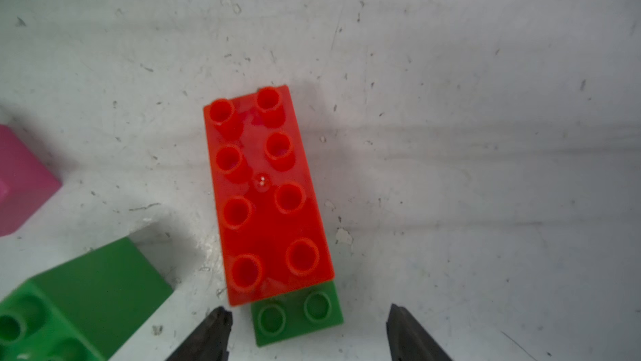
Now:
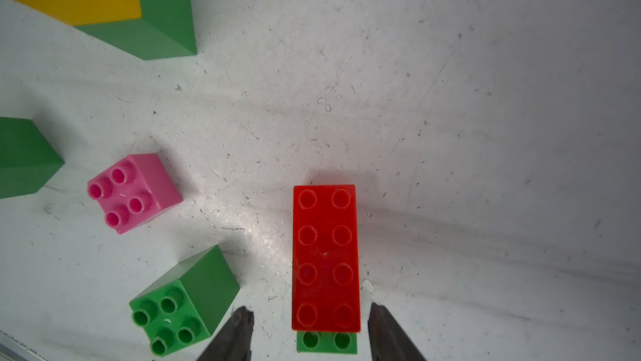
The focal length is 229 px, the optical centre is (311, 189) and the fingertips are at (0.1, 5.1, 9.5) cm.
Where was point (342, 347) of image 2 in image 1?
[320, 316]
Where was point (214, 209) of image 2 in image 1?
[112, 185]
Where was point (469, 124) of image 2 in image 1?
out of view
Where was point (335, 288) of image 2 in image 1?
[281, 220]
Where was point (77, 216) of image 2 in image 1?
out of view
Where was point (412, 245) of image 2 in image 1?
[385, 166]
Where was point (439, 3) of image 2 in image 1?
out of view
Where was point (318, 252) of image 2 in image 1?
[247, 178]
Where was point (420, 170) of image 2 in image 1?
[371, 66]
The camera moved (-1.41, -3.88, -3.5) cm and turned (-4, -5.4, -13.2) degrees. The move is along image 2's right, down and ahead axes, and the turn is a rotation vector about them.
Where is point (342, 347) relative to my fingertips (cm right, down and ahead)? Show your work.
In image 1: (320, 316)
Lens distortion: small, but non-square pixels can throw off triangulation
Depth ≈ 11.5 cm
Right of the camera ≈ 1.6 cm
Down from the camera ≈ 7.4 cm
From the fingertips = (right, down, depth) − fingertips = (1.6, 7.4, 11.5) − (0.1, 5.1, 9.5) = (1.5, 2.3, 2.0) cm
Is that point where the fingertips would close? no
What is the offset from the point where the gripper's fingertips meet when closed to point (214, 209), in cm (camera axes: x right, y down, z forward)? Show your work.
In image 1: (112, 185)
Lens distortion: small
With the camera's turn undone = (112, 185) rotated by (4, 5.4, 13.2) degrees = (153, 130)
Parallax in y = 130 − 209 = -79 px
Pixels from centre = 130 − 189 = -59 px
Depth = (focal length × move down − pixels from centre × move ahead) / parallax = (229 × (-3.88) − (-59) × (-3.5)) / (-79) = (-888.52 − 206.5) / (-79) = -1095.02 / (-79) = 13.9 cm
Right of the camera = (x − centre x) × depth / focal length = (214 − 311) × 13.9 / 229 = -5.9 cm
Down from the camera = (y − centre y) × depth / focal length = (209 − 189) × 13.9 / 229 = 1.2 cm
From the fingertips = (right, down, depth) − fingertips = (-5.9, 1.2, 13.9) − (0.1, 5.1, 9.5) = (-6.0, -3.9, 4.4) cm
Is that point where the fingertips would close? no
